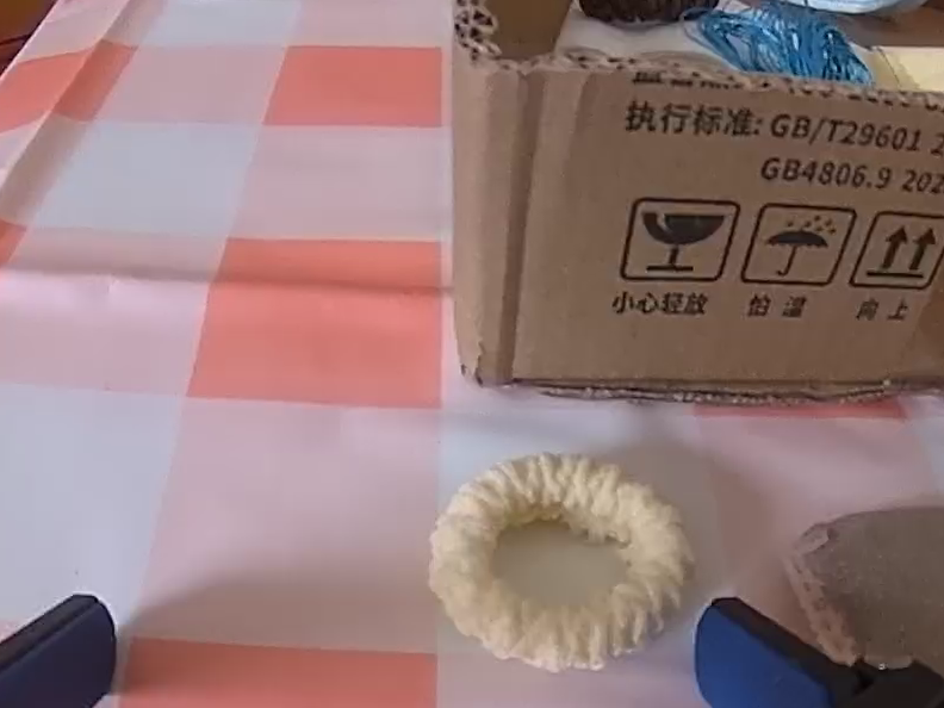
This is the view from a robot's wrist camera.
Measured across, the cream scrunchie comes to 4.3 cm.
The real-world distance between the cream scrunchie seen at (x=597, y=501) and the cardboard box seen at (x=670, y=231) is approximately 5.1 cm.
From the viewpoint of this photo, the cream scrunchie is 15.9 cm away.
